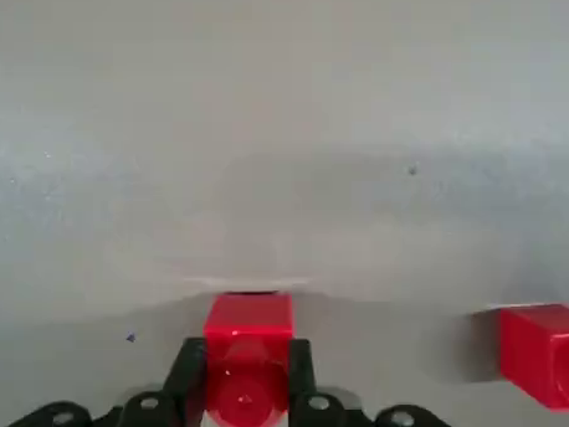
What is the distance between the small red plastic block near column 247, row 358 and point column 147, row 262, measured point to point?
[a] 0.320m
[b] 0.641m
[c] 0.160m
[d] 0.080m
[d]
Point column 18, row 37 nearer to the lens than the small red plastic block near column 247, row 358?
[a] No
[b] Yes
[a]
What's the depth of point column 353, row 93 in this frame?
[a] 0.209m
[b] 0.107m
[a]
